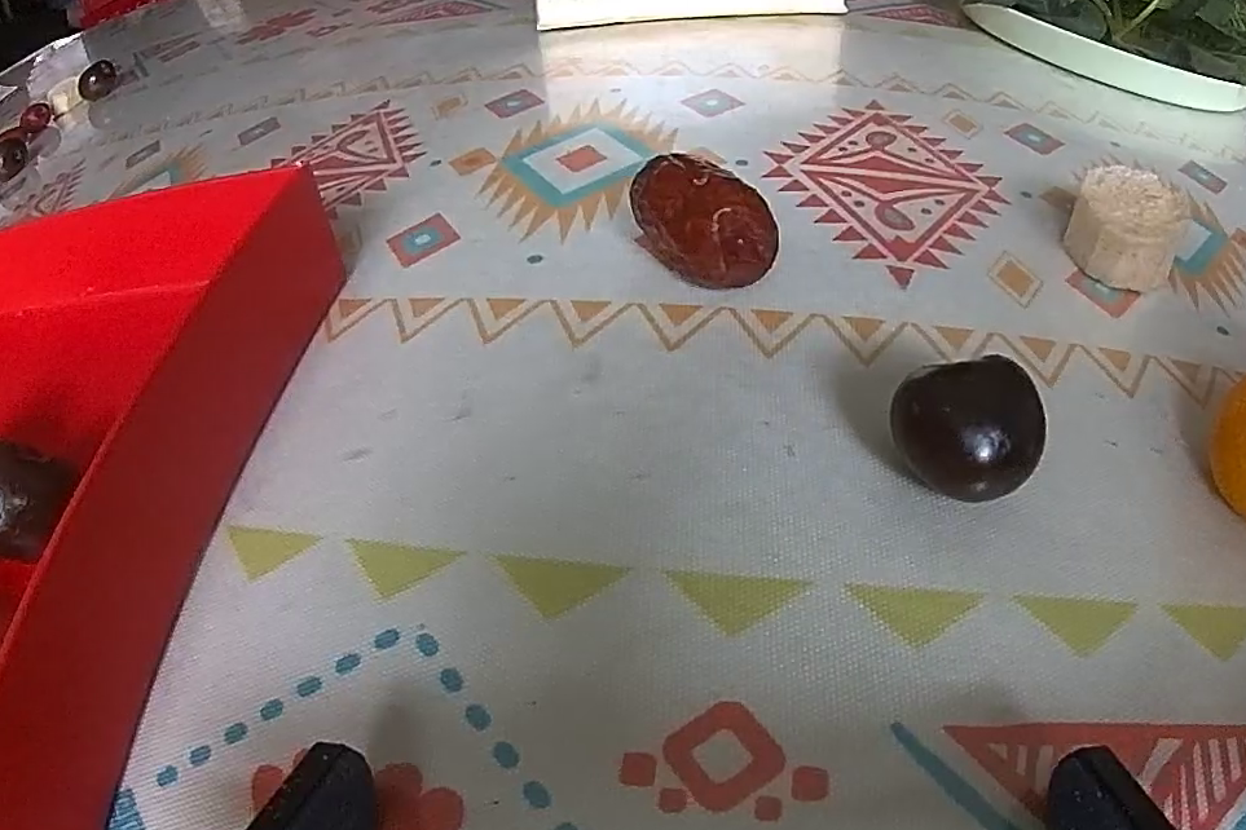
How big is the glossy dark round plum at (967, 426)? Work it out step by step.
Physical size ≈ 2.5 cm
Edges: (955, 362), (982, 502)
Size in the image = √((982 - 955)² + (502 - 362)²) = 143 px
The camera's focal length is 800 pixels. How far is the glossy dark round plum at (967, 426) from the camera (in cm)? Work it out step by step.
Depth = focal length × physical size / size in the image = 800 × 2.5 / 143 = 14.0 cm
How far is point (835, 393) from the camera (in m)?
0.164
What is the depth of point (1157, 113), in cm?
27.2
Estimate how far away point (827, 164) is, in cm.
22.3
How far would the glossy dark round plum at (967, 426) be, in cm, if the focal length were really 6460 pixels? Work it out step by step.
Depth = focal length × physical size / size in the image = 6460 × 2.5 / 143 = 112.9 cm
